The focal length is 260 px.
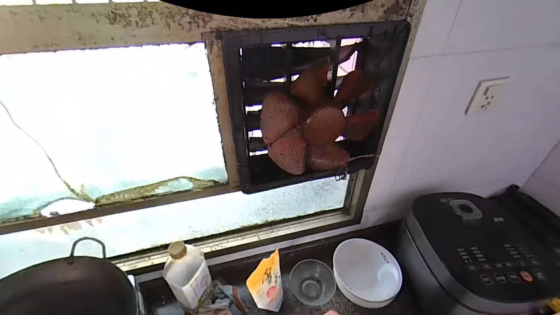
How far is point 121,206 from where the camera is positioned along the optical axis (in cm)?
53.9

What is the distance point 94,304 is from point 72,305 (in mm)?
47

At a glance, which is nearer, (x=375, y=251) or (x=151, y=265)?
(x=151, y=265)

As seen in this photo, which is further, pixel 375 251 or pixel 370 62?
pixel 375 251

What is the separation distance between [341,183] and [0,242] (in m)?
0.809

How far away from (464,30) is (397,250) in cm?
69.2

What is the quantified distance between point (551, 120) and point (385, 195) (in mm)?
510

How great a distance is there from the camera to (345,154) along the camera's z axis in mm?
542

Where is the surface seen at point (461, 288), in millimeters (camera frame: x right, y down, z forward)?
(383, 276, 538)

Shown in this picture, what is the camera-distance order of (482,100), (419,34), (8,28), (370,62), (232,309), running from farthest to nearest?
(419,34), (232,309), (482,100), (370,62), (8,28)

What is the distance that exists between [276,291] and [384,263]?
311mm

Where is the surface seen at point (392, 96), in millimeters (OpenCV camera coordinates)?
(231, -126, 525)

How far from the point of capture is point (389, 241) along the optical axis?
2.719ft

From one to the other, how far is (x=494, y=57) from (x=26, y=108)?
1133 millimetres

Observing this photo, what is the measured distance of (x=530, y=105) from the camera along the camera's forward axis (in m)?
0.747

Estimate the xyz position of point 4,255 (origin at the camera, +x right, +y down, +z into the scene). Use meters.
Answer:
(-0.614, 0.217, 0.568)

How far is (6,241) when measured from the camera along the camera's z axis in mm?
557

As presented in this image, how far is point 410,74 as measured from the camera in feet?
1.930

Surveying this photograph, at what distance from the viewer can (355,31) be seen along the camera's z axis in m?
0.433

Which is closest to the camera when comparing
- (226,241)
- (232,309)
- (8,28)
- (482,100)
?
(8,28)

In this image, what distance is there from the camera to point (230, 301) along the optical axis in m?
0.655

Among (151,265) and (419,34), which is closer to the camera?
(151,265)

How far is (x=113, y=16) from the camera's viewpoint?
337 mm
